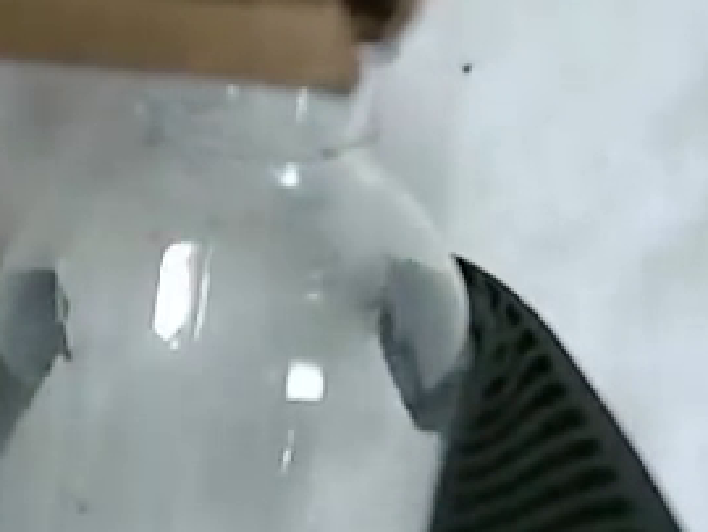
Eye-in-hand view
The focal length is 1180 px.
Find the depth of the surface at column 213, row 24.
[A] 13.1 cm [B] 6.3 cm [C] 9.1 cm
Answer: [B] 6.3 cm
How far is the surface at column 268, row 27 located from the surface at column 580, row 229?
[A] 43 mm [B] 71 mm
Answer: [B] 71 mm
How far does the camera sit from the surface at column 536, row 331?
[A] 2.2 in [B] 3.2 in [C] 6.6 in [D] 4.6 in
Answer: [D] 4.6 in
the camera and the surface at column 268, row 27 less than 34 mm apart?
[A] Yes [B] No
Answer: [B] No
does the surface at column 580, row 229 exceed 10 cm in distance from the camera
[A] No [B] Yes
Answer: [B] Yes
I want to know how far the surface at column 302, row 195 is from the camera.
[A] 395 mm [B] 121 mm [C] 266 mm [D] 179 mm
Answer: [B] 121 mm
